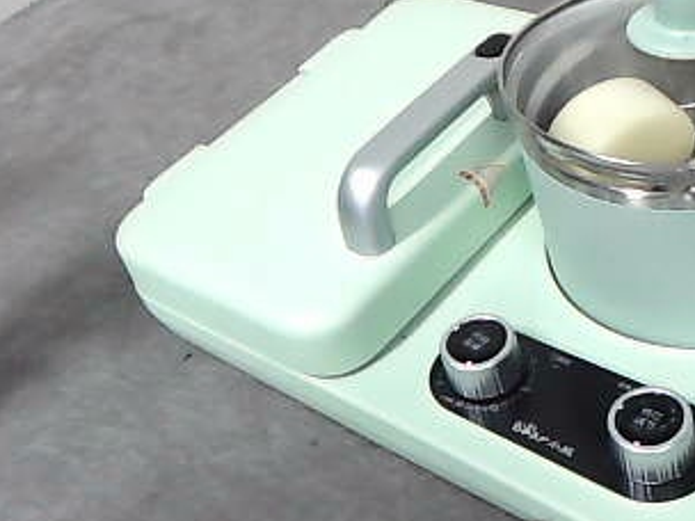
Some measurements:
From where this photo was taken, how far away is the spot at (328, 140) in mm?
545
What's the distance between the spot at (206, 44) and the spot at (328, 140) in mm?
351
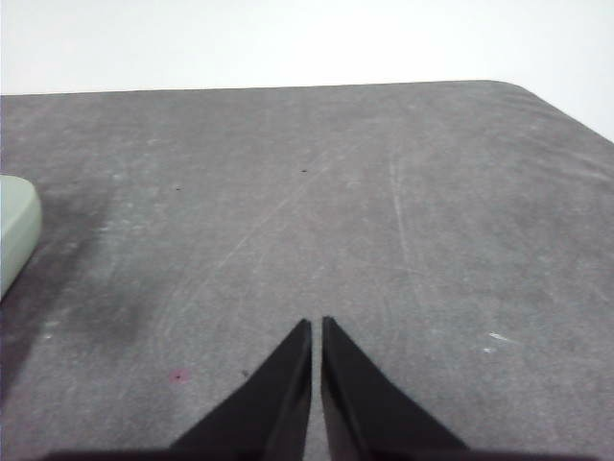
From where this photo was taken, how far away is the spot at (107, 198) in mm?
403
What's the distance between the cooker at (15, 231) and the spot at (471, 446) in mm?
294
